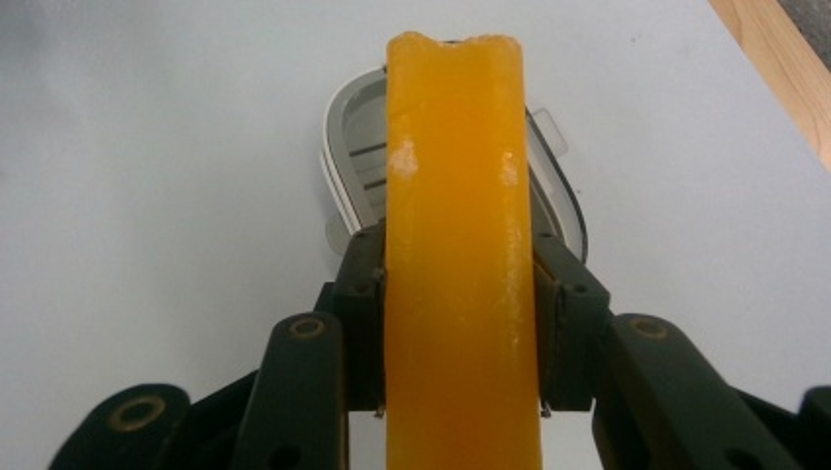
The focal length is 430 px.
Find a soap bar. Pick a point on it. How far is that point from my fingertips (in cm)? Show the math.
Where the fingertips would meet: at (448, 259), depth ~ 11.2 cm
Soap bar: at (459, 339), depth ~ 8.0 cm
Forward = object depth - fingertip depth = 8.0 - 11.2 = -3.2 cm
Right of the fingertips ~ 0.0 cm
Down from the fingertips ~ 1.3 cm
Distance = sqrt(forward**2 + right**2 + down**2) = sqrt((-3.2)**2 + 0.0**2 + 1.3**2) = 3.5 cm
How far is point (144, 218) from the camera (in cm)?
22.2
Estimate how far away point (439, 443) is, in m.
0.078
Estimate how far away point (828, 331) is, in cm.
21.7
